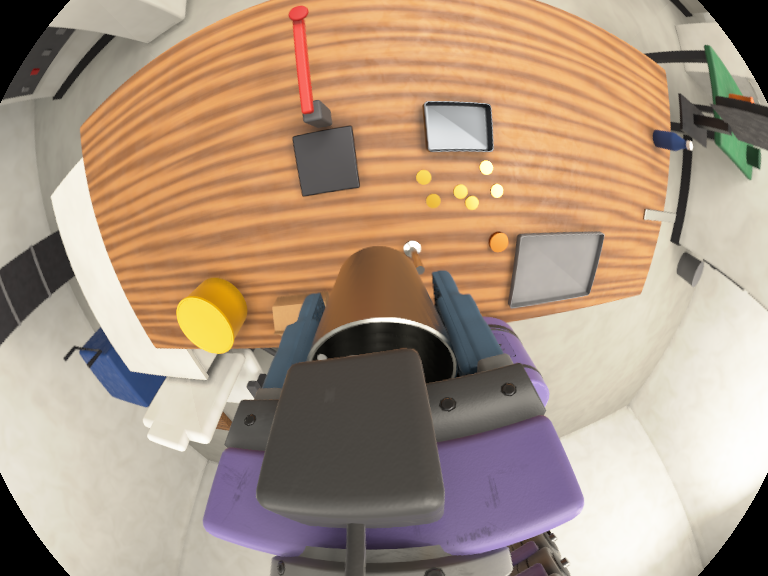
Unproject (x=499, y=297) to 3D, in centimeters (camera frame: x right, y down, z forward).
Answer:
(35.9, 3.0, 74.3)

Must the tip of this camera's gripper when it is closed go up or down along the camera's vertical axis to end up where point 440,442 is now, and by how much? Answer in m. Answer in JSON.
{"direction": "down", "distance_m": 0.029}

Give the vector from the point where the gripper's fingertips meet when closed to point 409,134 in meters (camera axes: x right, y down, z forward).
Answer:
(0.061, -0.358, 0.353)

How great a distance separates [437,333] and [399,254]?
2.98 inches

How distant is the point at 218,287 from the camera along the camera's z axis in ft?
2.081

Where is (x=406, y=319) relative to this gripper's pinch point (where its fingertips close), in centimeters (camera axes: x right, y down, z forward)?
(1.1, 0.3, -6.8)

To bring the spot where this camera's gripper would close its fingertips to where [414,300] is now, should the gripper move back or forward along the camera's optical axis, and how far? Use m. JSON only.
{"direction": "back", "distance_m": 0.052}

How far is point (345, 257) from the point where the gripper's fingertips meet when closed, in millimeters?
519

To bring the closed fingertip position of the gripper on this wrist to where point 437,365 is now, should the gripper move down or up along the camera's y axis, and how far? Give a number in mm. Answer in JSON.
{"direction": "down", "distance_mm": 31}

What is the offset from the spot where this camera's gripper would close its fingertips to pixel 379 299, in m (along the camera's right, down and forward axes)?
(0.001, -0.004, -0.058)

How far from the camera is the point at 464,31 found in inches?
14.47

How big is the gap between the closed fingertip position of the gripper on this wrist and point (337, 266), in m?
0.532

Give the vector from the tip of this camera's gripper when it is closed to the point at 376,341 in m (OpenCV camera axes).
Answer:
(-0.002, 0.027, 0.008)

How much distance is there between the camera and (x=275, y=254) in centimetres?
64.6

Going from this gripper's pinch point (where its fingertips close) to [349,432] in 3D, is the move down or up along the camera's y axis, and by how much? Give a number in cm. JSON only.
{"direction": "down", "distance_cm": 1.7}

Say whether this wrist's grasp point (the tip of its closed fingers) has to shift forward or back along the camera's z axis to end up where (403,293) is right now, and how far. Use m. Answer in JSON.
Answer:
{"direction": "back", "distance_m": 0.050}

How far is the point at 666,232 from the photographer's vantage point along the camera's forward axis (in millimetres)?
1420

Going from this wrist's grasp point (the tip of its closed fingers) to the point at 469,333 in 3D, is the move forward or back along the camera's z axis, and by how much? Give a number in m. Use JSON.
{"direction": "back", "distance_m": 0.060}

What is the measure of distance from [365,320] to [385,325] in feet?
0.301

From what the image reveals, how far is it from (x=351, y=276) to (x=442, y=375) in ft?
0.219
